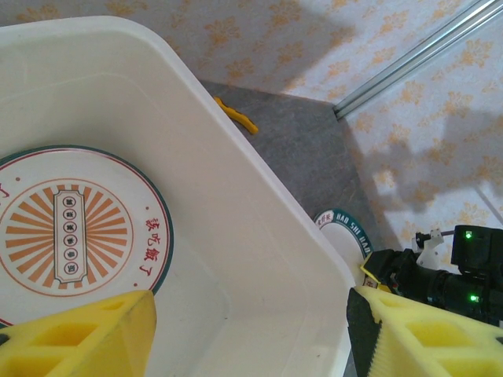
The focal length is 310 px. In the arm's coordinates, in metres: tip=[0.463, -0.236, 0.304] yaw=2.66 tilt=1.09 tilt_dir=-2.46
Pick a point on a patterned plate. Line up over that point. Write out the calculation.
Patterned plate: pixel (86, 228)
Spot straight below the gripper: (82, 338)
Error right in the picture ≈ -0.020 m
Error up in the picture ≈ 0.096 m
Picture right, in the arm's axes = (cos(yaw), sin(yaw)) = (cos(2.66), sin(2.66)) = (-0.886, 0.463)
Picture up, in the arm's axes = (-sin(yaw), cos(yaw)) = (-0.463, -0.886)
Move = error right · picture right + error up · picture up = -0.020 · (-0.886, 0.463) + 0.096 · (-0.463, -0.886) = (-0.027, -0.094) m
New position = tip + move = (0.463, -0.236) + (-0.027, -0.094) = (0.436, -0.330) m
Distance to move = √((-0.027)² + (-0.094)²) = 0.098 m
Already lined up (within 0.02 m)? 0.098 ≥ 0.02, so no
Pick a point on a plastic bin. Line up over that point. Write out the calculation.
Plastic bin: pixel (250, 298)
Spot straight below the gripper: (82, 338)
Error right in the picture ≈ 0.173 m
Error up in the picture ≈ 0.047 m
Picture right, in the arm's axes = (cos(yaw), sin(yaw)) = (cos(2.66), sin(2.66)) = (-0.886, 0.463)
Picture up, in the arm's axes = (-sin(yaw), cos(yaw)) = (-0.463, -0.886)
Move = error right · picture right + error up · picture up = 0.173 · (-0.886, 0.463) + 0.047 · (-0.463, -0.886) = (-0.175, 0.038) m
New position = tip + move = (0.463, -0.236) + (-0.175, 0.038) = (0.288, -0.198) m
Distance to move = √((-0.175)² + 0.038²) = 0.179 m
Already lined up (within 0.02 m)? 0.179 ≥ 0.02, so no
